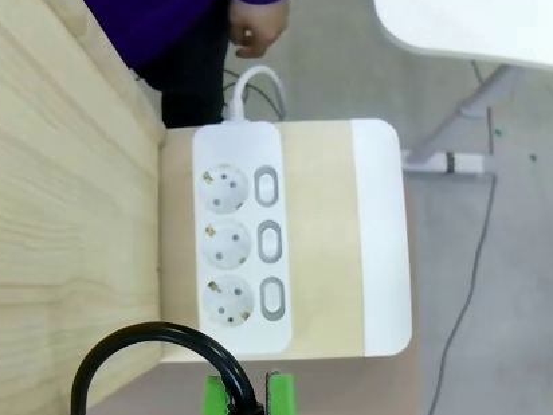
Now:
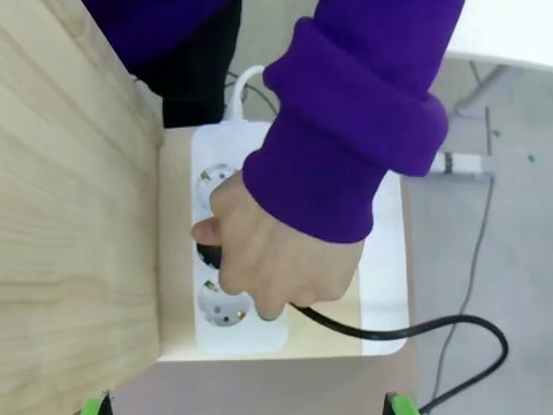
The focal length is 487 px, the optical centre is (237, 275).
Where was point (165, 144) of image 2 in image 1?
[167, 144]
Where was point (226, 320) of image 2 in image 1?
[230, 320]
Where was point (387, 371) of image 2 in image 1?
[390, 373]
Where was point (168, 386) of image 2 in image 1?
[171, 387]
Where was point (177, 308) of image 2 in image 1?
[180, 309]
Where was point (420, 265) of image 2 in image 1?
[423, 265]
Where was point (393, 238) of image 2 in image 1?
[397, 238]
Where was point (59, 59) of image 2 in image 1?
[61, 59]
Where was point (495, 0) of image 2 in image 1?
[498, 0]
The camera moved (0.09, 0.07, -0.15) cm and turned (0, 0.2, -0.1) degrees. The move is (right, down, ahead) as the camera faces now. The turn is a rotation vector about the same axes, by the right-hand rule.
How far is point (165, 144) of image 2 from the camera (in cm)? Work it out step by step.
In image 1: (167, 144)
Lens distortion: small
With the camera's turn undone = (167, 144) rotated by (0, -0.2, 0.1) degrees = (165, 144)
Shift in x = 165 - 165 = 0 px, too small to triangulate
Depth ~ 40.7 cm
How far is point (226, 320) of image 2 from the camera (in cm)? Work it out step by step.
In image 1: (230, 320)
Lens distortion: small
With the camera's turn undone = (230, 320) rotated by (0, -0.2, 0.1) degrees = (228, 320)
Shift in x = 228 - 226 = 2 px, too small to triangulate
Depth ~ 35.6 cm
